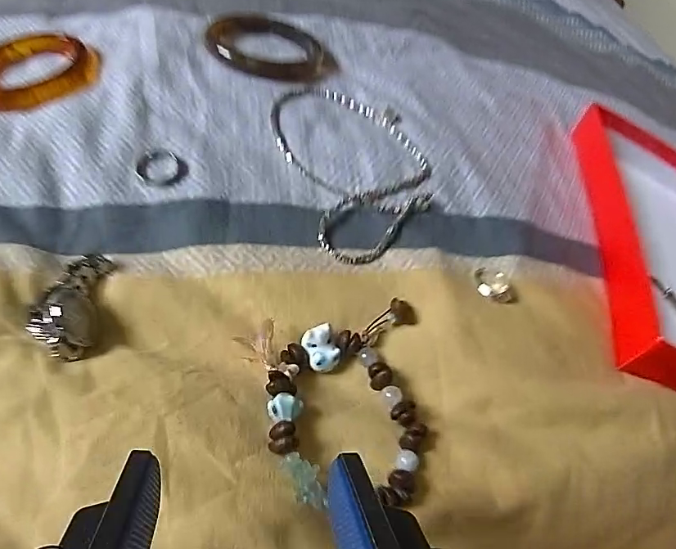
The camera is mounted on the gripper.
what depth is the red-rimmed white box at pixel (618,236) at Around 27.6 centimeters.
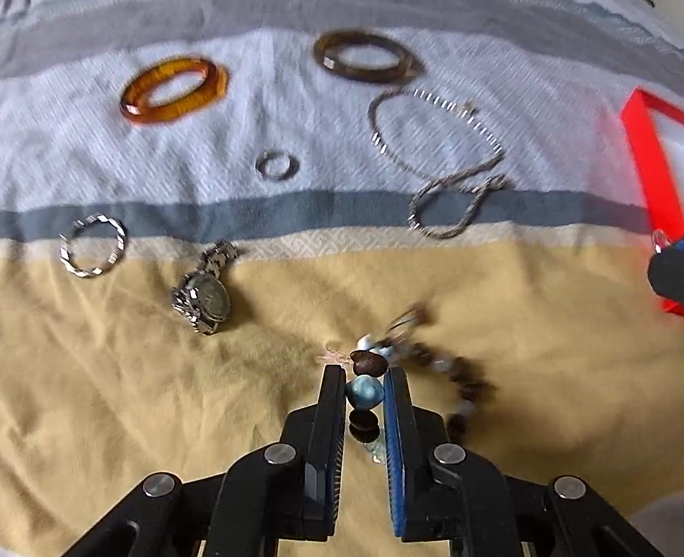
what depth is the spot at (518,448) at Around 14.3 centimeters.
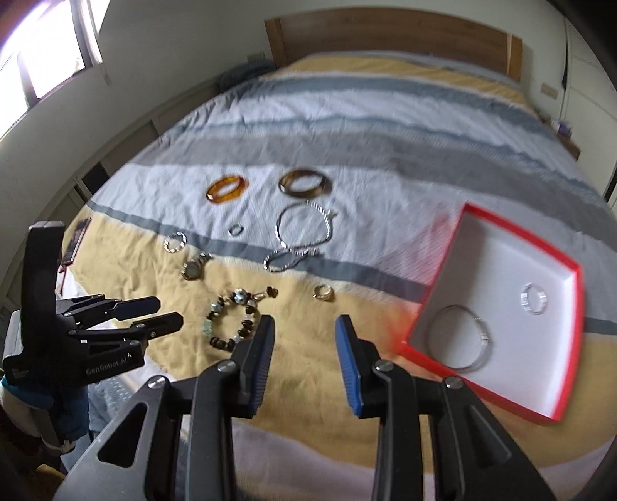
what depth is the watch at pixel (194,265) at Around 30.1 centimeters.
